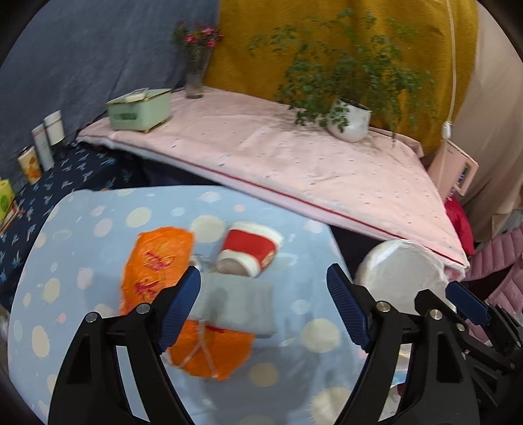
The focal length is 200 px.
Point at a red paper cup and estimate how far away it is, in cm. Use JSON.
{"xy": [251, 245], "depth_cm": 27.2}
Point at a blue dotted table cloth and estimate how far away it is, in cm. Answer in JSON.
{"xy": [300, 374], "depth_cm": 18.1}
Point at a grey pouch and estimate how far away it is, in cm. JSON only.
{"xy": [229, 301], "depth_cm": 20.1}
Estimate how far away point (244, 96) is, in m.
0.92
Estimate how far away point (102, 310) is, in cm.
19.1
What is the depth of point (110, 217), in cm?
31.2
